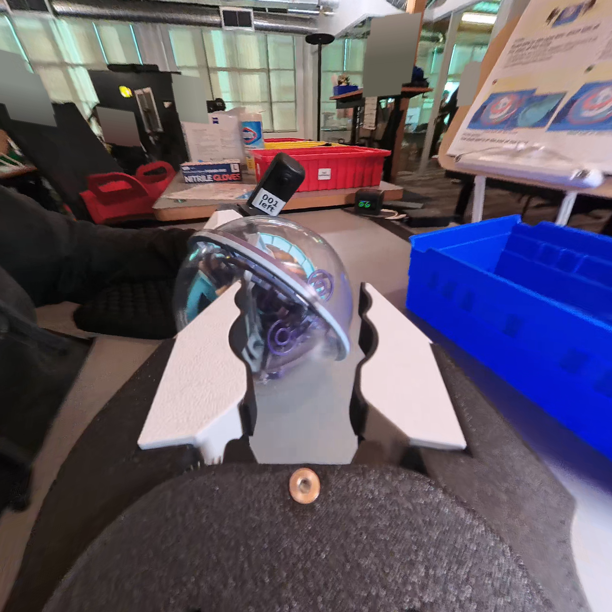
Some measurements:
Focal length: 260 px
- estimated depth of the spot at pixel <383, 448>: 7 cm
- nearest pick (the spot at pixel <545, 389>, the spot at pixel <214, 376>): the spot at pixel <214, 376>
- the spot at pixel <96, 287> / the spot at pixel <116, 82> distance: 668 cm
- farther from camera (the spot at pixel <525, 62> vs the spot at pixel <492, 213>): the spot at pixel <492, 213>
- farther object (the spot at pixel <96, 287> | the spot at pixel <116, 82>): the spot at pixel <116, 82>
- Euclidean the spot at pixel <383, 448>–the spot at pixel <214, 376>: 5 cm
